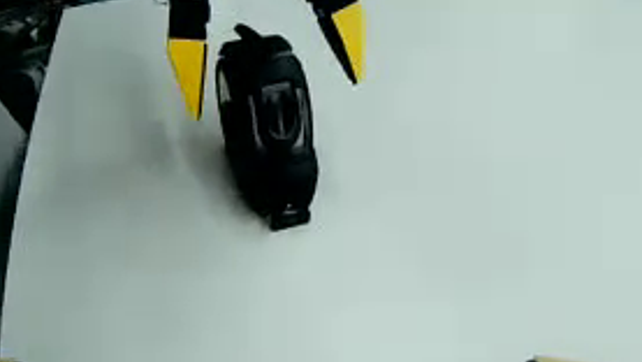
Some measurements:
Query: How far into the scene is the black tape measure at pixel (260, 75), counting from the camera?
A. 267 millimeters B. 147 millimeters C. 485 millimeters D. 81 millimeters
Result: A
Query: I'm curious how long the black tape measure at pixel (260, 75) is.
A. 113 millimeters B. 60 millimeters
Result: A
